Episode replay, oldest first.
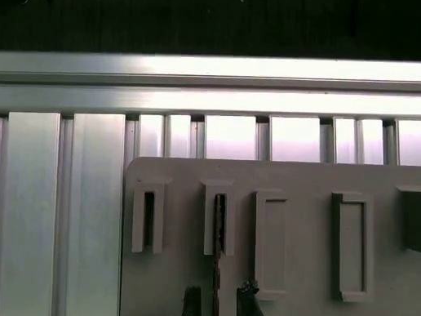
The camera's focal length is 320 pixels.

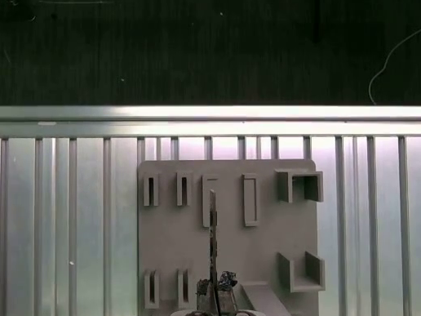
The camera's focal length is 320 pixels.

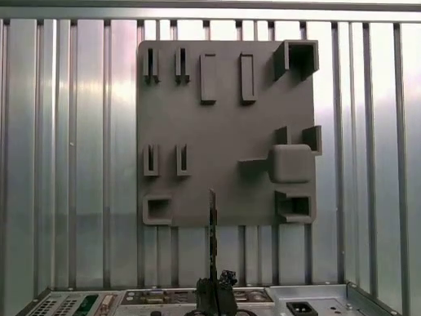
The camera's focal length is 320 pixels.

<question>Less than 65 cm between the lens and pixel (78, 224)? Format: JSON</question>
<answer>{"result": true}</answer>
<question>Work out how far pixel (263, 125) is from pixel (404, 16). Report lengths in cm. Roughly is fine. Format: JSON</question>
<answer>{"result_cm": 23}</answer>
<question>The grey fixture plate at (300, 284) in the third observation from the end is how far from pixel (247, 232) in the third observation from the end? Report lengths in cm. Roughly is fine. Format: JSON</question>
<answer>{"result_cm": 4}</answer>
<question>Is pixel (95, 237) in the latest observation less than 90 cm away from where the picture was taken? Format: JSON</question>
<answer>{"result": true}</answer>
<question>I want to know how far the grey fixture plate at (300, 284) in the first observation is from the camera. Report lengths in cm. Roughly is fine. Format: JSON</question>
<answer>{"result_cm": 19}</answer>
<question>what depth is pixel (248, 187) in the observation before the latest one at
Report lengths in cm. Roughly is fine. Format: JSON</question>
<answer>{"result_cm": 37}</answer>
